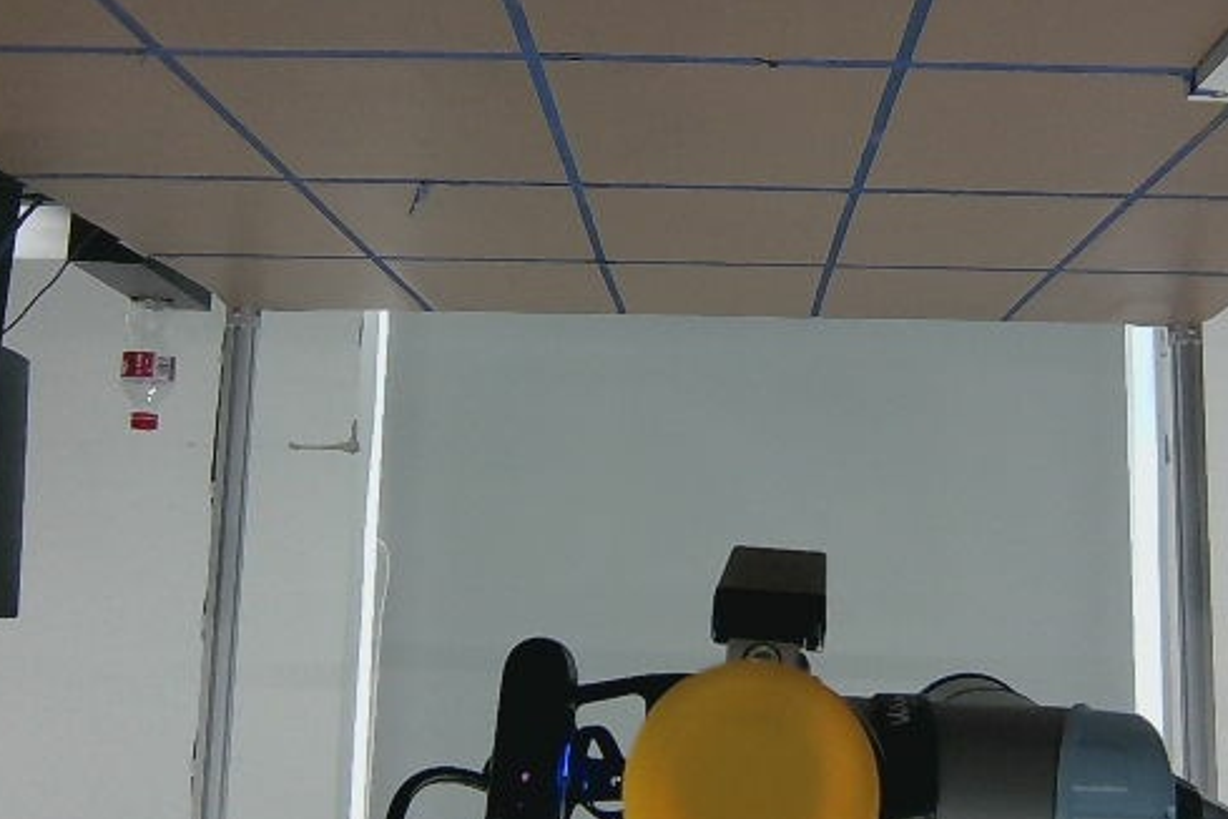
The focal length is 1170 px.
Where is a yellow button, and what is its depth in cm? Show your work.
Position in the image: (752, 767)
Edges: (626, 796), (877, 796)
Span in pixels = 877 − 626 = 251 px
True span ≈ 6.1 cm
Depth = focal length × true span ÷ span in pixels = 1170 × 6.1 ÷ 251 = 28.4 cm
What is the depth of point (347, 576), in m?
2.563
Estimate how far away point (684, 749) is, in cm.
28.2
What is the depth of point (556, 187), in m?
0.998
